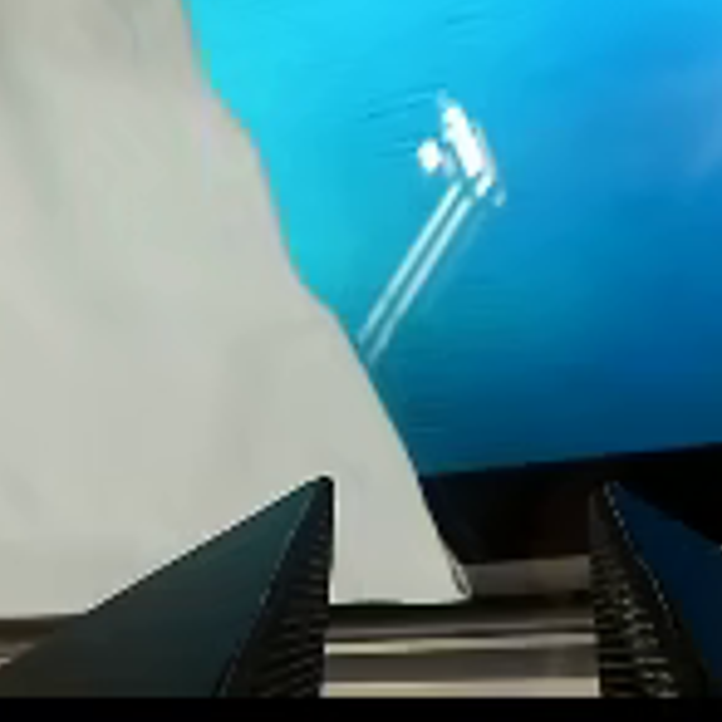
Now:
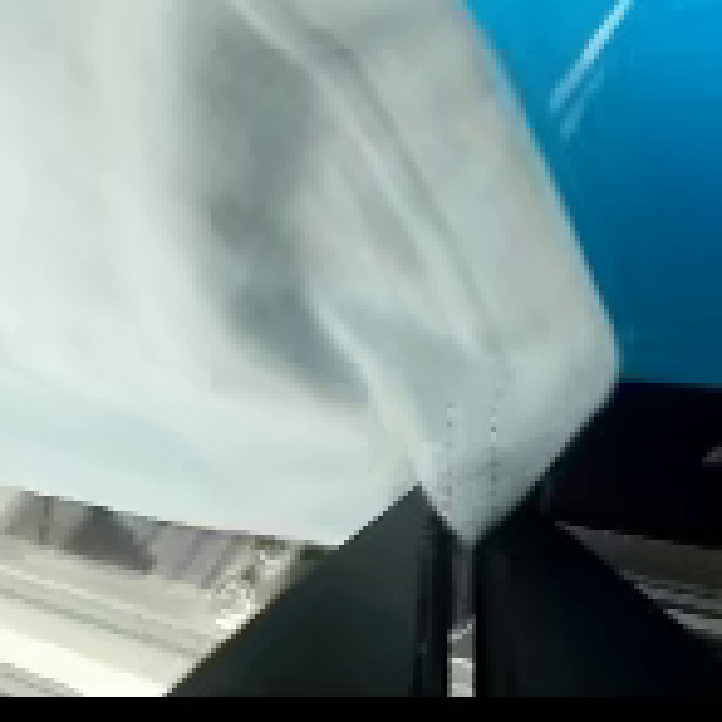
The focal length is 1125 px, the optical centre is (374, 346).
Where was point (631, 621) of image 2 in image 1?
on the gripper
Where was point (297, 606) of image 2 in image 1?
on the gripper
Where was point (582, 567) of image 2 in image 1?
on the gripper
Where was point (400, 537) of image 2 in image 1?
on the gripper
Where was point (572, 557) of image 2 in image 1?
on the gripper
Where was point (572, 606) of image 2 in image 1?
on the gripper
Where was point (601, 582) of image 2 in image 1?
on the gripper
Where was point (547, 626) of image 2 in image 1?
on the gripper
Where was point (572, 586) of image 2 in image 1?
on the gripper
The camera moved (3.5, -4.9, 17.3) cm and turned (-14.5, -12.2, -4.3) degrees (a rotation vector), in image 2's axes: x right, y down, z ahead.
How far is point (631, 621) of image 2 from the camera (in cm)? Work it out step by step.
Match in image 1: it moves with the camera, so can't triangulate
Estimated depth ≈ 11.6 cm
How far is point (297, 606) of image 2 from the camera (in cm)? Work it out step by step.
Match in image 1: it moves with the camera, so can't triangulate
Estimated depth ≈ 12.0 cm
